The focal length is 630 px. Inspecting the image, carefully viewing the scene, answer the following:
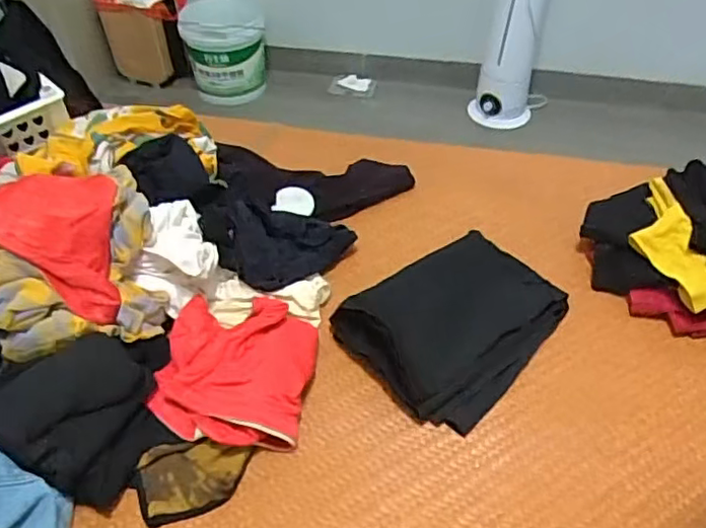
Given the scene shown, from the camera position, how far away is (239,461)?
2.074 ft

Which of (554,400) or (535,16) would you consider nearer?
(554,400)

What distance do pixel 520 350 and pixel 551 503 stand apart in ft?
0.567

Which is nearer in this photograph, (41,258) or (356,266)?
(41,258)

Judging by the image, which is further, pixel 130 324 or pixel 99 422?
pixel 130 324

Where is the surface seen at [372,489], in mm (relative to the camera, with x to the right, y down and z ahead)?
(19, 222, 611)

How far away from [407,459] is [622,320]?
1.032 feet

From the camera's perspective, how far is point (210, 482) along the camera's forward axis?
0.601 metres

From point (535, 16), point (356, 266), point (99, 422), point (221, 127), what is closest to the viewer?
point (99, 422)

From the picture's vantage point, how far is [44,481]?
1.861ft

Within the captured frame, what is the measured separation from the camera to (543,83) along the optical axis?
6.840 ft

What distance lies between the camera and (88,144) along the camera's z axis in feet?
2.604

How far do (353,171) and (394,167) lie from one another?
60mm

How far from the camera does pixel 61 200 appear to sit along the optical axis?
68.6 centimetres

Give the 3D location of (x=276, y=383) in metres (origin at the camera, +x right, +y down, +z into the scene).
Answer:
(-0.079, 0.124, 0.654)

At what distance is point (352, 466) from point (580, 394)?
0.259 metres

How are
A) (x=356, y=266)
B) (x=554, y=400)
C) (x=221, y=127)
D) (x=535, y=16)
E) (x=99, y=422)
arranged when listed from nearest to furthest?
1. (x=99, y=422)
2. (x=554, y=400)
3. (x=356, y=266)
4. (x=221, y=127)
5. (x=535, y=16)

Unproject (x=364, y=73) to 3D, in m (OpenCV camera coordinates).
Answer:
(0.041, -0.653, 2.197)

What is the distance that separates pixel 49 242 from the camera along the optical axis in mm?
654

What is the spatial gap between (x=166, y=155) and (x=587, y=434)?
56.1 cm

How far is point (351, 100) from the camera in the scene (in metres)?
2.163

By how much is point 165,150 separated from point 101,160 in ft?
0.297

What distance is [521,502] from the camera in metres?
0.600
